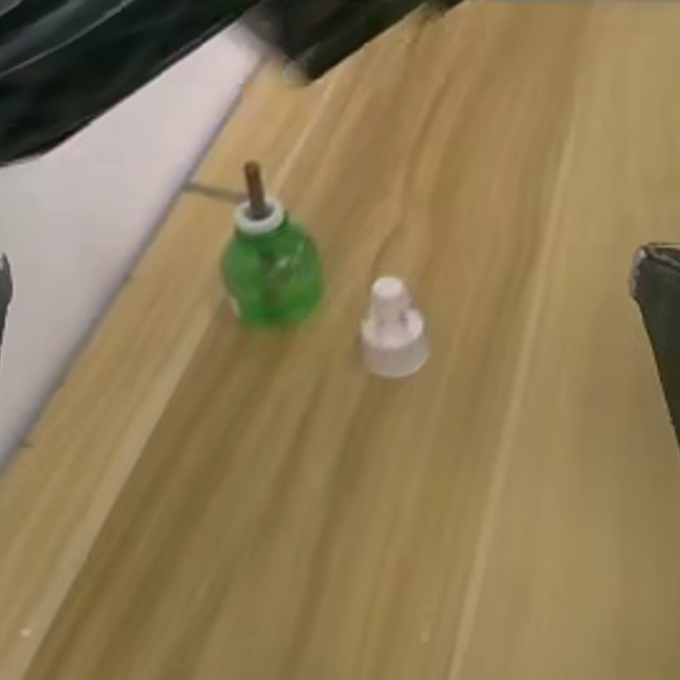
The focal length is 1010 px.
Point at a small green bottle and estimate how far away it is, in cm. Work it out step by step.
Location: (274, 261)
Edges: (228, 243), (314, 243)
Size in pixels = 314 - 228 = 86 px
Actual size ≈ 3.9 cm
Depth = focal length * actual size / size in pixels = 1010 * 3.9 / 86 = 45.8 cm
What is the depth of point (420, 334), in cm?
42.0
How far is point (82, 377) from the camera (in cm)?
45.8
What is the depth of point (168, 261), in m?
0.511
